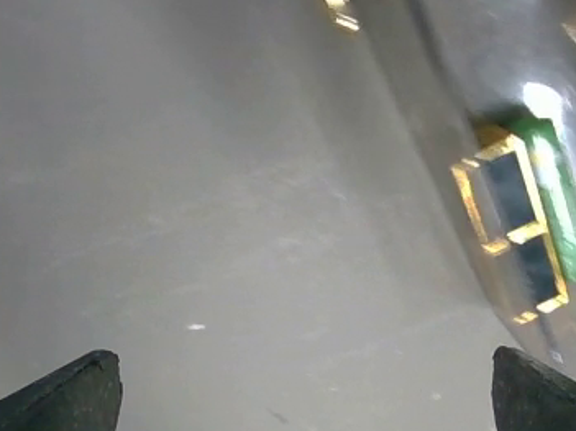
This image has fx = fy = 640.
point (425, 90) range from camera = 247 millimetres
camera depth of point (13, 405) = 106 millimetres
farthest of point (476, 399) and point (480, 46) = point (476, 399)
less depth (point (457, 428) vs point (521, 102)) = point (521, 102)
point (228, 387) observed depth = 280 millimetres
